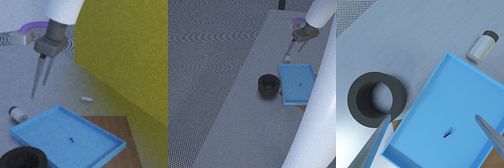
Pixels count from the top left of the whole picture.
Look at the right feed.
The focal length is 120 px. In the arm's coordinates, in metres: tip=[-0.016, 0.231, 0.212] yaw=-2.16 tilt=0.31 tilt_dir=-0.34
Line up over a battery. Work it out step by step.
Battery: at (483, 46)
Going straight down, the gripper lands at: (432, 99)
Offset right in the image ≈ 0.102 m
Offset up in the image ≈ 0.109 m
Image right, in the arm's axes = (cos(yaw), sin(yaw)) = (cos(-2.16), sin(-2.16)) = (-0.556, -0.831)
Image up, in the arm's axes = (-sin(yaw), cos(yaw)) = (0.831, -0.556)
Move = offset right × image right + offset up × image up = 0.102 × (-0.556, -0.831) + 0.109 × (0.831, -0.556) = (0.034, -0.145) m
Target = tip + move = (-0.016, 0.231) + (0.034, -0.145) = (0.018, 0.086) m
Distance to move = √(0.034² + (-0.145)²) = 0.149 m
Already lined up (within 0.02 m)? 0.149 ≥ 0.02, so no
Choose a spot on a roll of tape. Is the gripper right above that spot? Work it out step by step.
Roll of tape: at (363, 104)
Going straight down, the gripper lands at: (432, 99)
Offset right in the image ≈ -0.153 m
Offset up in the image ≈ -0.011 m
Image right, in the arm's axes = (cos(yaw), sin(yaw)) = (cos(-2.16), sin(-2.16)) = (-0.556, -0.831)
Image up, in the arm's axes = (-sin(yaw), cos(yaw)) = (0.831, -0.556)
Move = offset right × image right + offset up × image up = -0.153 × (-0.556, -0.831) + (-0.011) × (0.831, -0.556) = (0.076, 0.133) m
Target = tip + move = (-0.016, 0.231) + (0.076, 0.133) = (0.060, 0.364) m
Distance to move = √(0.076² + 0.133²) = 0.153 m
Lined up (within 0.02 m)? 0.153 ≥ 0.02, so no
